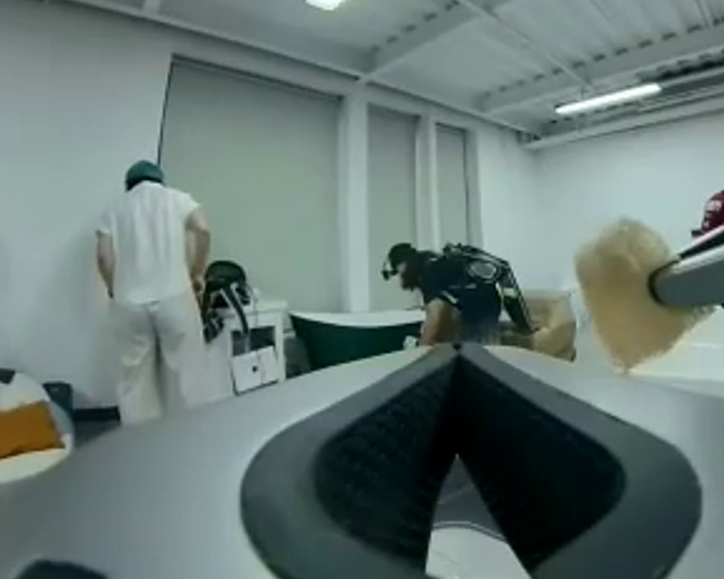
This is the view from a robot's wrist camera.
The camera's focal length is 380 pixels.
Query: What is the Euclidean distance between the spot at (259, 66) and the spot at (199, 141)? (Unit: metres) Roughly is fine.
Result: 0.8 m.
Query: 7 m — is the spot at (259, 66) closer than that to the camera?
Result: Yes.
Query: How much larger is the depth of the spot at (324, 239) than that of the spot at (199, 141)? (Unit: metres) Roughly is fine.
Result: 0.7 m.
